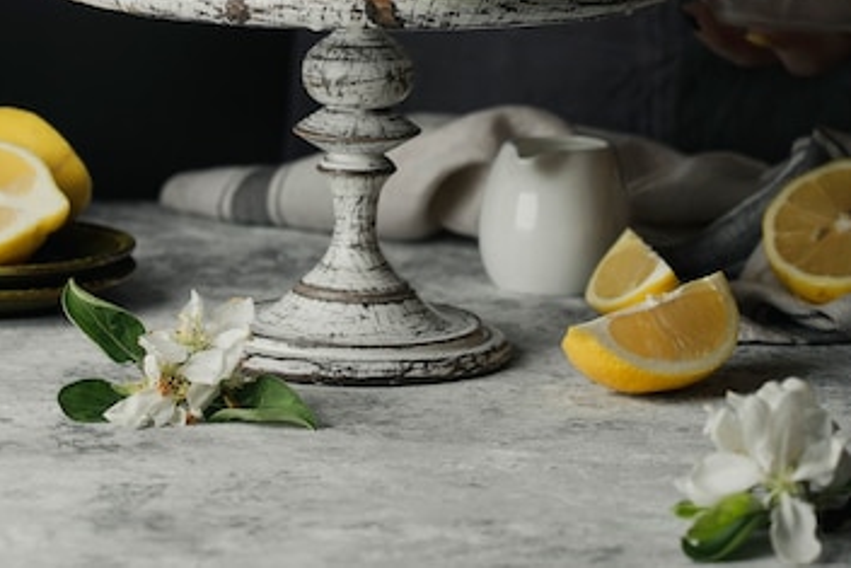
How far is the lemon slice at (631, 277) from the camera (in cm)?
170.3
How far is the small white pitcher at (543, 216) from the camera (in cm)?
178.6
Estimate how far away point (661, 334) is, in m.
1.617
